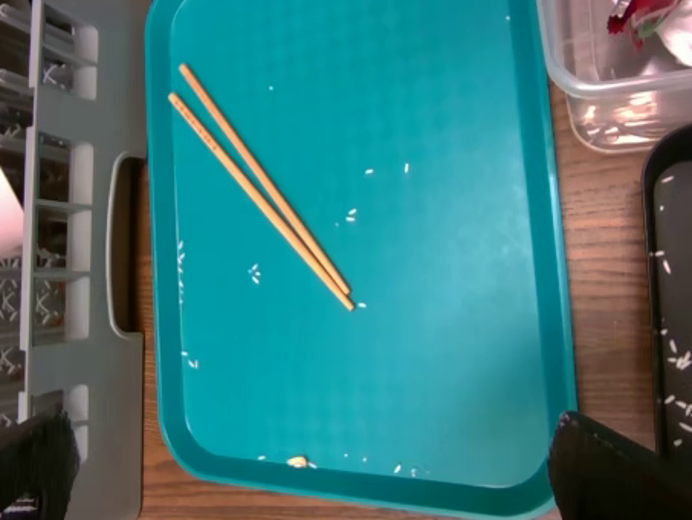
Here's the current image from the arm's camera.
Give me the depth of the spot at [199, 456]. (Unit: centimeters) 38.5 cm
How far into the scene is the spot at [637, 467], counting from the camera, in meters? 0.074 m
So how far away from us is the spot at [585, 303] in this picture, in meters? 0.290 m
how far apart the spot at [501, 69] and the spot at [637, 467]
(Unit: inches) 11.1 in
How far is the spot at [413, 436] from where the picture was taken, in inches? 12.7 in
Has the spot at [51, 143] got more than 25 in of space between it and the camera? no
